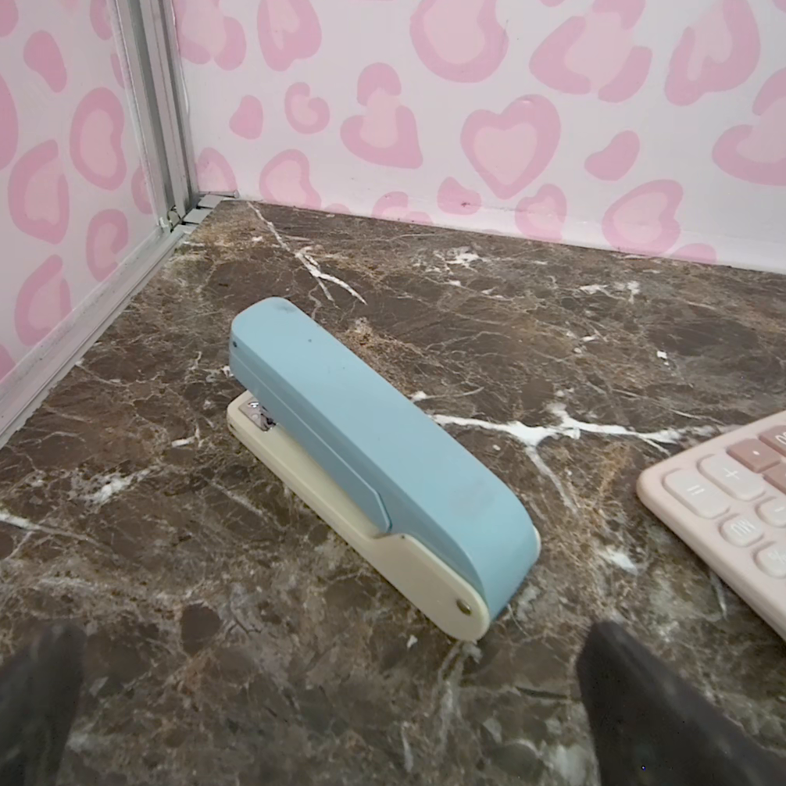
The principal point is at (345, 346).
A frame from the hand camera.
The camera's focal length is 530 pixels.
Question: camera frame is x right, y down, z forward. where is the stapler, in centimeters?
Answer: 1.0, 3.5, 19.4

